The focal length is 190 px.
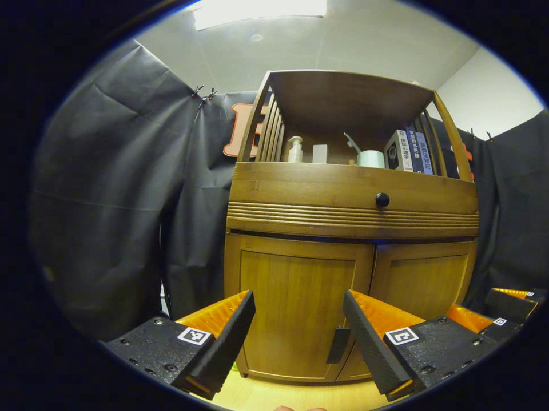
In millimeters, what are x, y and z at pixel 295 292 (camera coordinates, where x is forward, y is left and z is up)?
(299, -33, -182)

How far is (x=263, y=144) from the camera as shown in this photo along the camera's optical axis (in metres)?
0.553

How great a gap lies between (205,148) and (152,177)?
0.321m

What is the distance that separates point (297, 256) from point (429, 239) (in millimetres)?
255

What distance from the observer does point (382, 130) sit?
61.9 cm

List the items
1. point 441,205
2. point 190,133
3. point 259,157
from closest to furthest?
point 441,205, point 259,157, point 190,133

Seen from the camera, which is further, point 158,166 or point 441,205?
point 158,166

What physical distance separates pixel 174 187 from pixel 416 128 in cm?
97.7

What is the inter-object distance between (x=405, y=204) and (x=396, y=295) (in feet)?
0.672

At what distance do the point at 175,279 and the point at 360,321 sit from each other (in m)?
0.764

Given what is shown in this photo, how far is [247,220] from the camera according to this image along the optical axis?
0.311m

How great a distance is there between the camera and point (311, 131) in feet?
2.347

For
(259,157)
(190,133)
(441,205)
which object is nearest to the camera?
(441,205)

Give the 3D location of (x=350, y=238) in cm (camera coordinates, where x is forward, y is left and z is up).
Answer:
(29.0, -13.0, -6.5)

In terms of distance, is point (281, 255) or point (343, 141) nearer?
point (281, 255)

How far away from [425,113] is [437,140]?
0.479 feet

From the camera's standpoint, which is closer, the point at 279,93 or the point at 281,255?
the point at 281,255

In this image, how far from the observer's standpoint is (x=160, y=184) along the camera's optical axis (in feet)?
2.003

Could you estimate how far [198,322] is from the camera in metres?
0.082

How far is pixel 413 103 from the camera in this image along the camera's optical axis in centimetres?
39.8

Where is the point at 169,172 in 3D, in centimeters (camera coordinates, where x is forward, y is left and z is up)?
(64.8, 43.2, 15.0)

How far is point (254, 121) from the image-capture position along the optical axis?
433 mm

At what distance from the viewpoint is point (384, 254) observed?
269mm
